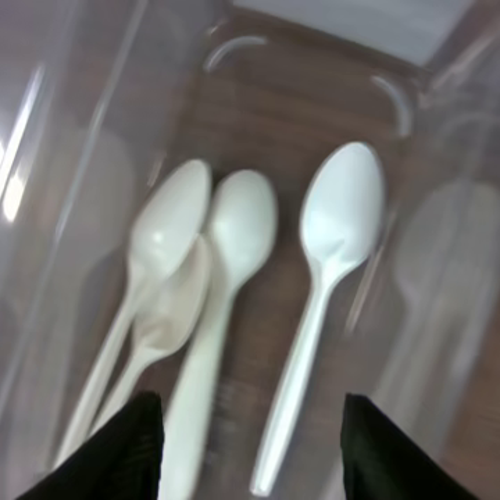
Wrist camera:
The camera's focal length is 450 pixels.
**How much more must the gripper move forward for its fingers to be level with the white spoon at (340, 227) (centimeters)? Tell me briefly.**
It's 11.4 cm.

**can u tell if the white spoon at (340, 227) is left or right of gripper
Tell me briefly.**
My answer: right.

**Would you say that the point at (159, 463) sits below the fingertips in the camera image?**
Yes.

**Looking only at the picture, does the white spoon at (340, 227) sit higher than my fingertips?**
Yes.

